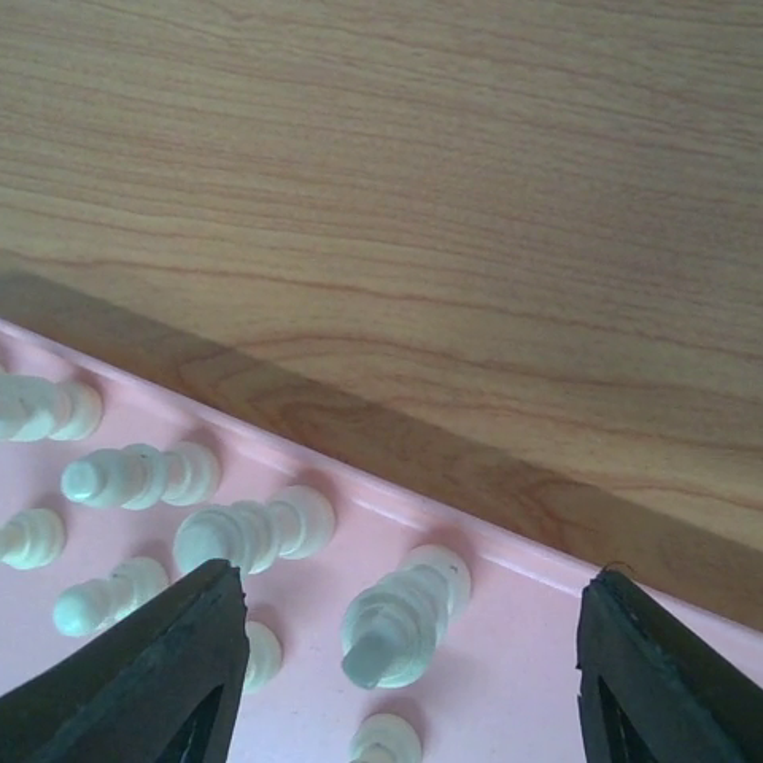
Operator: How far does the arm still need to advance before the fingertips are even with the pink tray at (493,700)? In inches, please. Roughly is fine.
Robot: 1 inch.
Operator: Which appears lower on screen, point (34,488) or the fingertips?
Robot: In the photo, the fingertips appear lower than point (34,488).
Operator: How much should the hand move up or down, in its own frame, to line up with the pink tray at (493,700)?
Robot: The gripper should go 56 mm down.
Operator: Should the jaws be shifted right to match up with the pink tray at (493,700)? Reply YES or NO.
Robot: YES.
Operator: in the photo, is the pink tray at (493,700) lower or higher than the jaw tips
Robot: In the photo, the pink tray at (493,700) appears lower than the jaw tips.
